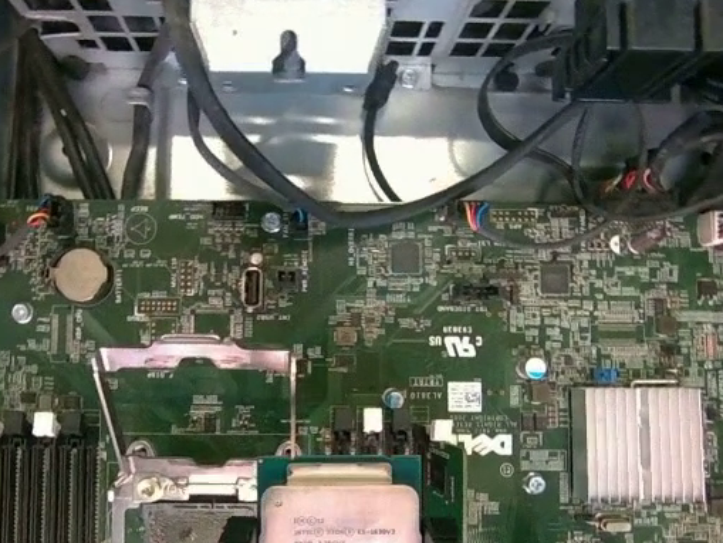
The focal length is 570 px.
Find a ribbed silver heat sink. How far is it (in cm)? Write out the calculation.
Location: (637, 445)
Edges: (572, 446), (705, 443)
Apparent size = sqrt((705 - 572)**2 + (446 - 443)**2) = 133 px
Real size ~ 5.0 cm
Depth = focal length * real size / apparent size = 570 * 5.0 / 133 = 21.4 cm
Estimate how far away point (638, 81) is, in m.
0.163
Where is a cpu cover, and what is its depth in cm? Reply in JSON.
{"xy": [195, 350], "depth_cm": 21.4}
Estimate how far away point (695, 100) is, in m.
0.170
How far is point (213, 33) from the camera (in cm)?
13.7
